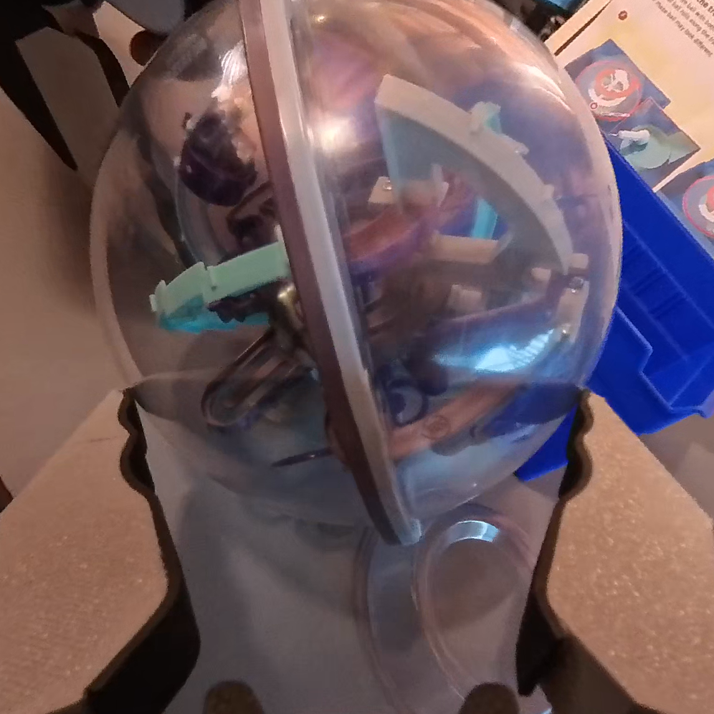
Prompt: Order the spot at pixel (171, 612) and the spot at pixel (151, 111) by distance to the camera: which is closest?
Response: The spot at pixel (171, 612)

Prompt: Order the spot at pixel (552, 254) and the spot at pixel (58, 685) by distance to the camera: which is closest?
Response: The spot at pixel (58, 685)

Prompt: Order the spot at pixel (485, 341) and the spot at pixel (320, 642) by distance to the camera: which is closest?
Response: The spot at pixel (485, 341)

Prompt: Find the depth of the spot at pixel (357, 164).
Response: 9.5 cm

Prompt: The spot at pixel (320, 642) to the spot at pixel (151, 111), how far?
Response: 16.8 cm

